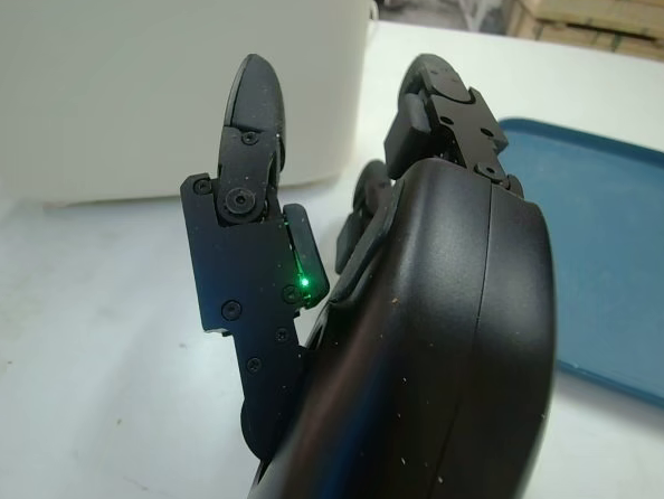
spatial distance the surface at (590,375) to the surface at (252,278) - 7 inches
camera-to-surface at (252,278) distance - 3 inches
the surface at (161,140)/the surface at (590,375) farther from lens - The surface at (161,140)
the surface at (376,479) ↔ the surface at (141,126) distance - 8 inches
